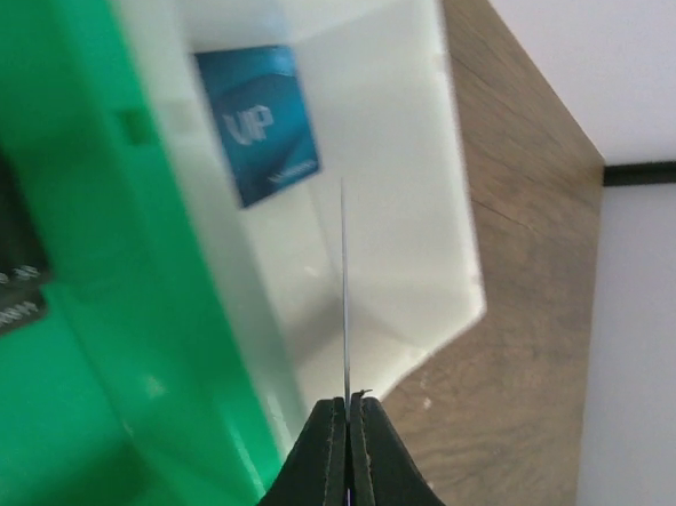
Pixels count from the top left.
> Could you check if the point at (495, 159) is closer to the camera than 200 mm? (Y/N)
N
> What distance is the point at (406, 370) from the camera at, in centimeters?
~21.7 cm
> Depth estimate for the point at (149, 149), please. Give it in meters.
~0.085 m
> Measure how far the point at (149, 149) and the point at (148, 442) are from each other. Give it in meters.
~0.107 m
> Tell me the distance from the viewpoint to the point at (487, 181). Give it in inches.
~15.1 in
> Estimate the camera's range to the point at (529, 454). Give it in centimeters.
~49.0 cm
